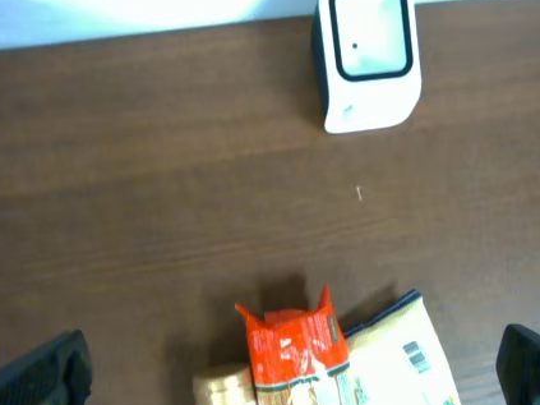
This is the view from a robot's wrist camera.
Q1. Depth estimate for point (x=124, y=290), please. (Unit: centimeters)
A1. Its depth is about 37.8cm.

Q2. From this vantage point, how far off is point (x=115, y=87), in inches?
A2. 16.6in.

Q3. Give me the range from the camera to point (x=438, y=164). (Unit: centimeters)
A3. Point (x=438, y=164) sits about 42.3cm away.

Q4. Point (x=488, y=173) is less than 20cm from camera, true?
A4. nope

